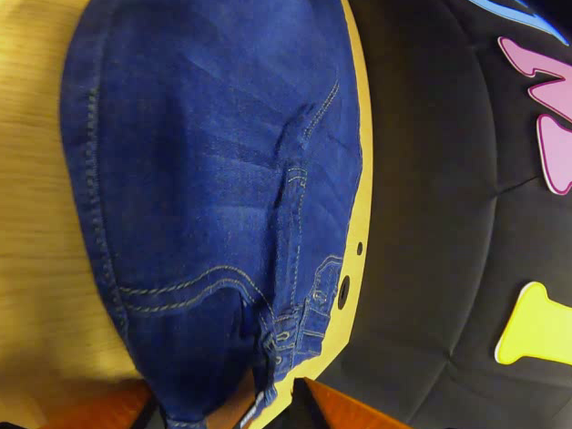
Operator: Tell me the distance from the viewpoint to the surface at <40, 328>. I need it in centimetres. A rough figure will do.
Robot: ~6cm
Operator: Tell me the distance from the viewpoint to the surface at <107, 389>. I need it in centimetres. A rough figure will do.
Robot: ~8cm
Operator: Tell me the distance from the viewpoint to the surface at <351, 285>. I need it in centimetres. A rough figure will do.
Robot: ~44cm
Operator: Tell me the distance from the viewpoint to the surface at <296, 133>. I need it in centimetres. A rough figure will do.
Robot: ~19cm
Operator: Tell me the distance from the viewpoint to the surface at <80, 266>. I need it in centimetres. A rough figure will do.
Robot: ~8cm
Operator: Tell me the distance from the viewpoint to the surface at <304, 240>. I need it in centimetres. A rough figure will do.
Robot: ~21cm
